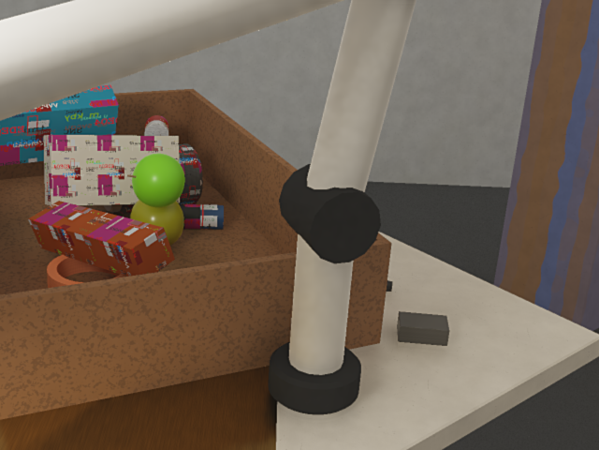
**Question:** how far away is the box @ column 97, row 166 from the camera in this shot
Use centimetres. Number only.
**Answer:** 116.4

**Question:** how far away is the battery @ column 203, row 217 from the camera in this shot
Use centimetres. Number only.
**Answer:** 122.7

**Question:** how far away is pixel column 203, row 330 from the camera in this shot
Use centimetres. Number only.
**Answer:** 89.9

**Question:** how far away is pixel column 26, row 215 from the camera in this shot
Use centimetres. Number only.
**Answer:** 125.0

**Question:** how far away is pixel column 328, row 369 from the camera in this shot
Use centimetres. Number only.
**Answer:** 87.9

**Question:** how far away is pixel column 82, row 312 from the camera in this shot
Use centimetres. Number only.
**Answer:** 83.4

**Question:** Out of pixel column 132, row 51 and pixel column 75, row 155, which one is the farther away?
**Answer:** pixel column 75, row 155

